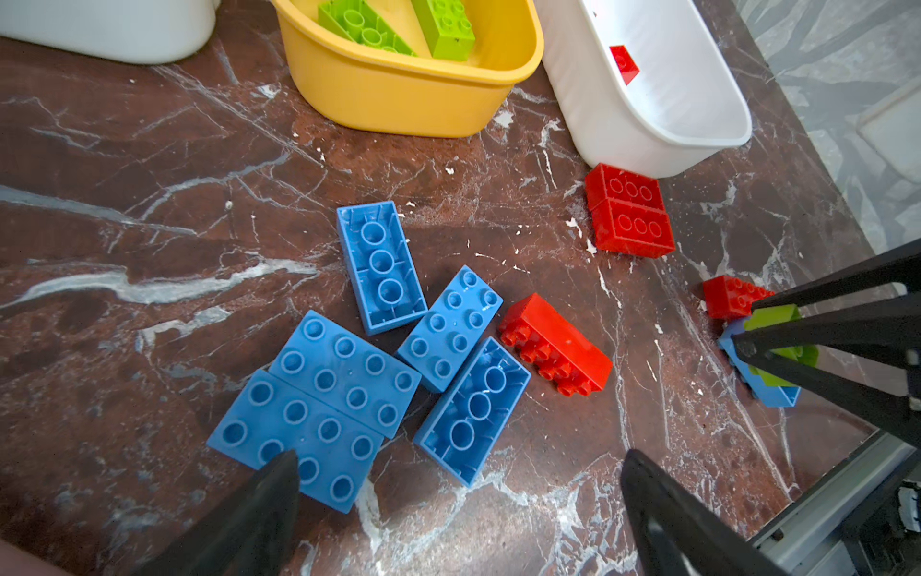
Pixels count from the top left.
in this photo, which way does the red lego at 535,330 have to slide to end up at the yellow tub at 379,90: right or left?
A: right B: left
B

On the screen, to get to the blue brick at 465,423, which vertical direction does the red lego at 535,330 need to take?
A: down B: up
A

Toward the yellow tub at 379,90, how far does the blue brick at 465,423 need to go in each camera direction: left/right, up/down, forward/back?
A: left 48 mm, up 167 mm, forward 19 mm B: right 48 mm, down 167 mm, forward 19 mm C: right 48 mm, up 167 mm, forward 19 mm D: left 48 mm, down 167 mm, forward 19 mm
A

